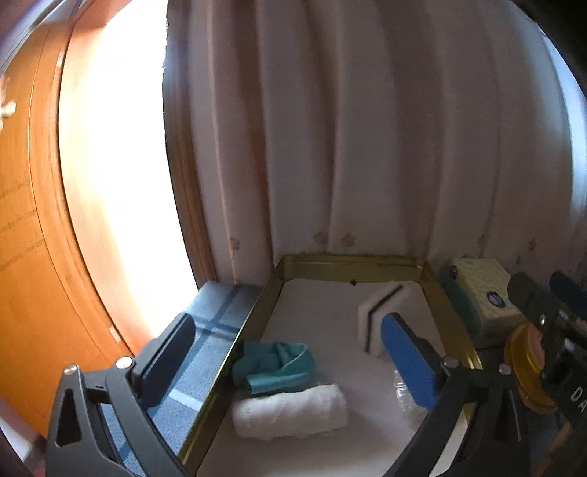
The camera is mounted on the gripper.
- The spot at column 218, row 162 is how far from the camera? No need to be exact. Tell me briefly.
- From the viewpoint of this photo, the spot at column 218, row 162 is 9 inches away.
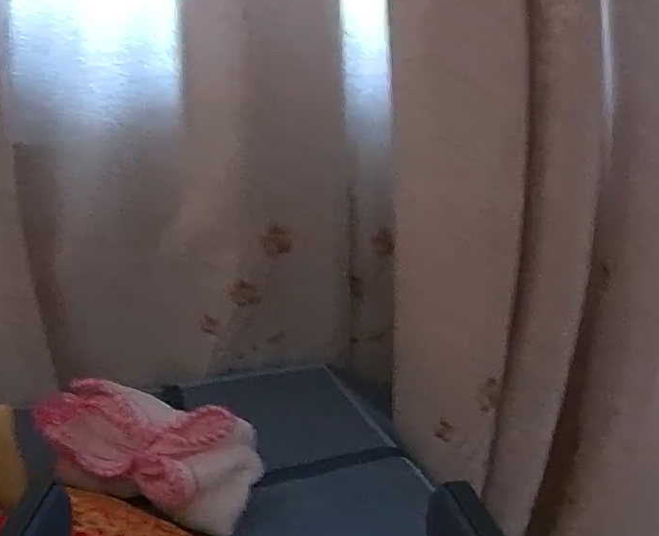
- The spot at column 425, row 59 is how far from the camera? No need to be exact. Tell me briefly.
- From the viewpoint of this photo, the spot at column 425, row 59 is 9 inches away.
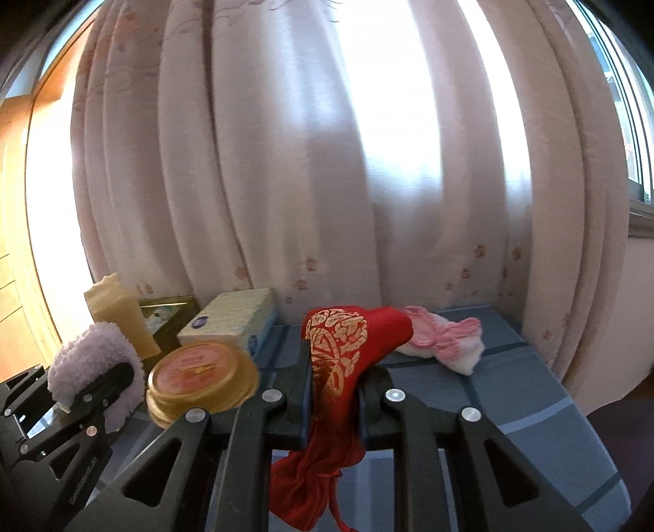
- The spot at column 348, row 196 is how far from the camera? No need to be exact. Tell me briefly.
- From the viewpoint of this photo, the spot at column 348, row 196 is 11 inches away.
